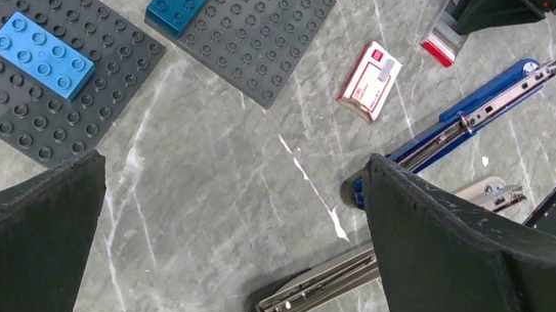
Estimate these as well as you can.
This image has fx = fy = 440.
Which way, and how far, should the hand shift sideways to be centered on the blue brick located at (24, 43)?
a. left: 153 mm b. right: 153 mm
a.
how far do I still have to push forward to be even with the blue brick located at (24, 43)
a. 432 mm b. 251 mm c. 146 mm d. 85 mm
c.
